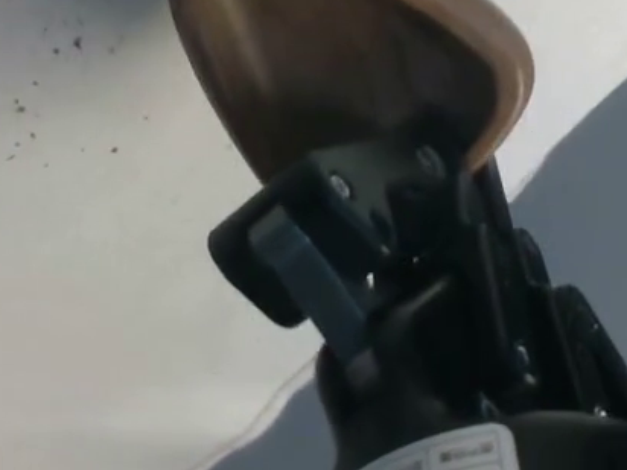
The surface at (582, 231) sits 39.6 inches from the camera.
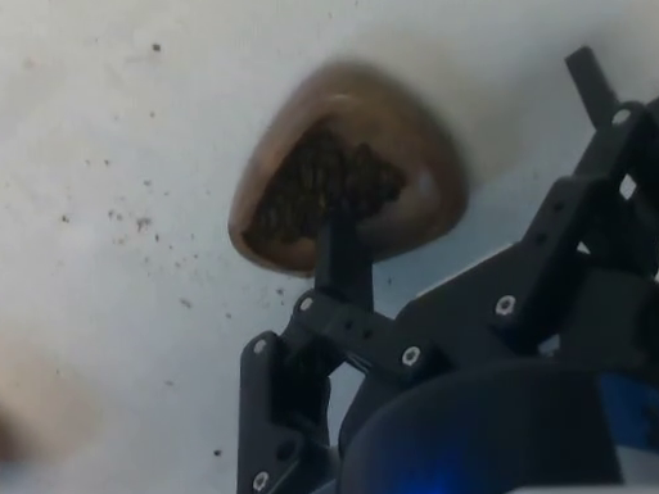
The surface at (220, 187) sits 12.5 inches from the camera.
